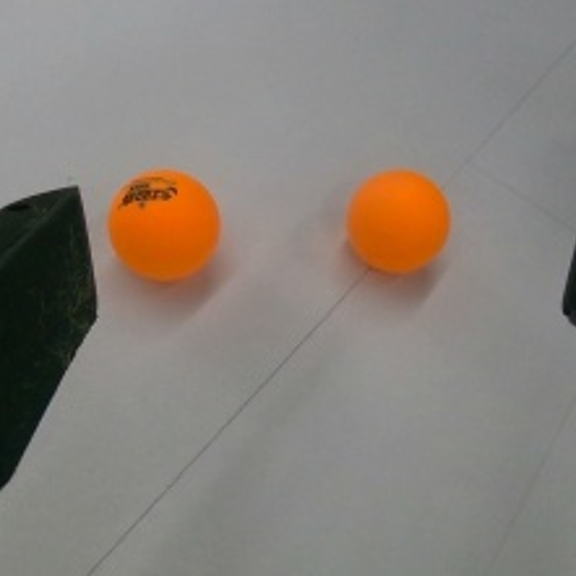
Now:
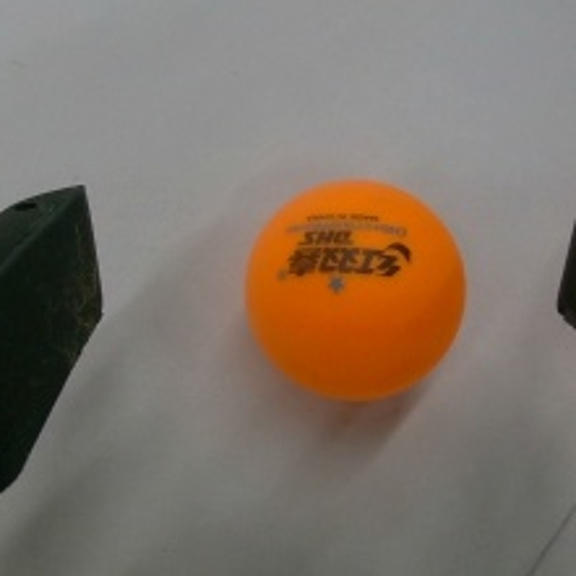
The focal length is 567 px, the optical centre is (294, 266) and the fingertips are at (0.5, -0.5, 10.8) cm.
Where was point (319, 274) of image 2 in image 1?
[134, 201]
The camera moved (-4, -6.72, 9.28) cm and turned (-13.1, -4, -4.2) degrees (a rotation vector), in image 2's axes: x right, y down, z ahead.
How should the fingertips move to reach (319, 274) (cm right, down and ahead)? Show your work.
Same point in image 1: (134, 201)
Lens distortion: small
With the camera's turn undone = (134, 201) rotated by (13.1, 4, 4.2) degrees = (179, 55)
Shift in y = 55 - 274 = -219 px
Pixels from centre = 55 - 266 = -211 px
Depth = (focal length * move down - pixels from centre * move ahead) / shift = (567 * (-6.72) - (-211) * 9.28) / (-219) = (-3810.24 - (-1958.08)) / (-219) = -1852.16 / (-219) = 8.5 cm
Right of the camera = (x - centre x) * depth / focal length = (319 - 294) * 8.5 / 567 = 0.4 cm
Down from the camera = (y - centre y) * depth / focal length = (274 - 266) * 8.5 / 567 = 0.1 cm
Offset = (right, down, depth) - fingertips = (0.4, 0.1, 8.5) - (0.5, -0.5, 10.8) = (-0.1, 0.6, -2.3) cm
Would closing now pinch that exact spot? yes
